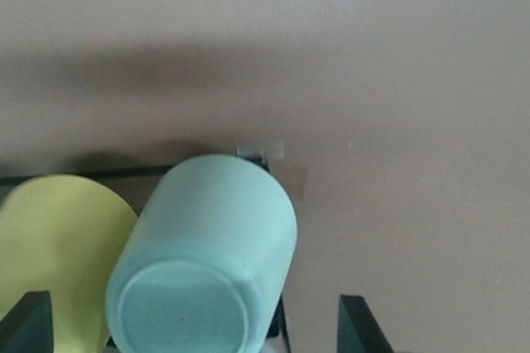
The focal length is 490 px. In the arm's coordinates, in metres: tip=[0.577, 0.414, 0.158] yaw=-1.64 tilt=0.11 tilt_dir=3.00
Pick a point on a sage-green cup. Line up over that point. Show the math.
Sage-green cup: pixel (205, 264)
Spot straight below the gripper: (200, 303)
Gap right in the picture: about 0.002 m
Gap up in the picture: about 0.014 m
Picture right, in the arm's axes = (cos(yaw), sin(yaw)) = (cos(-1.64), sin(-1.64)) = (-0.069, -0.998)
Picture up, in the arm's axes = (-sin(yaw), cos(yaw)) = (0.998, -0.069)
Move = gap right * picture right + gap up * picture up = 0.002 * (-0.069, -0.998) + 0.014 * (0.998, -0.069) = (0.014, -0.003) m
New position = tip + move = (0.577, 0.414) + (0.014, -0.003) = (0.591, 0.411) m
Length of the move = sqrt(0.014^2 + (-0.003)^2) = 0.014 m
Lined up before the move (within 0.02 m)? 0.014 < 0.02, so yes
